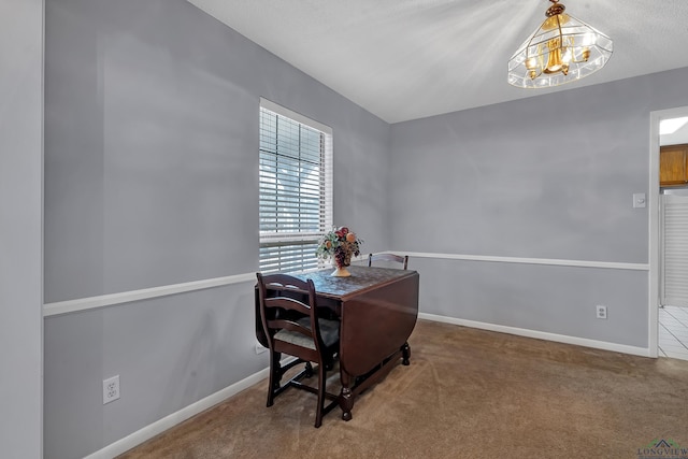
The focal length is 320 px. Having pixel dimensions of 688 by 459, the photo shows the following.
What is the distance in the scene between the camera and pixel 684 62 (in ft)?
8.43

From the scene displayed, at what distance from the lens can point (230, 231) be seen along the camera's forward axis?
2.14 m

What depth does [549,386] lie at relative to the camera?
226 centimetres

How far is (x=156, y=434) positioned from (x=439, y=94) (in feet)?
11.4

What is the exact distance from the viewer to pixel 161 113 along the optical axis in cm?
177

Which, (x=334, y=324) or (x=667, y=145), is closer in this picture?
(x=334, y=324)

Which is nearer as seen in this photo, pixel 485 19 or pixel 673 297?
pixel 485 19

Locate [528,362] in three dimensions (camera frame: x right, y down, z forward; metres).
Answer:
(1.53, 1.11, 2.65)

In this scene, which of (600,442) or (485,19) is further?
(485,19)

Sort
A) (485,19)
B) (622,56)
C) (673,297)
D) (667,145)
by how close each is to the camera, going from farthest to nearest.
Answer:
(667,145), (673,297), (622,56), (485,19)

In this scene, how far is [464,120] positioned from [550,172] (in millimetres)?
1057

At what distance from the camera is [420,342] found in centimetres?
310

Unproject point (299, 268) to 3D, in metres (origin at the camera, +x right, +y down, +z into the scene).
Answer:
(-0.38, 0.33, 2.75)

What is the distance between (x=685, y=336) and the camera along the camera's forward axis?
3205 mm

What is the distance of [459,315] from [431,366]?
4.05 feet

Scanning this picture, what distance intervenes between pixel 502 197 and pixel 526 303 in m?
1.13

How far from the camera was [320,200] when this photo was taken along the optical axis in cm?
302

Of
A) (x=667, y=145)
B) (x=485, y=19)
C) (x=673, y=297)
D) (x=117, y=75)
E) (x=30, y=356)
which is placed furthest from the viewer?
(x=667, y=145)

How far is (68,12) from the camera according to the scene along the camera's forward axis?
4.68ft

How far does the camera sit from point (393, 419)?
1.87 m

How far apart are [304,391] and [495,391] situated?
1303mm

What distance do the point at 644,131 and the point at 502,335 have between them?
88.4 inches

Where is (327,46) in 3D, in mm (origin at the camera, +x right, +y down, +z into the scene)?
(-123, -1345, 2346)
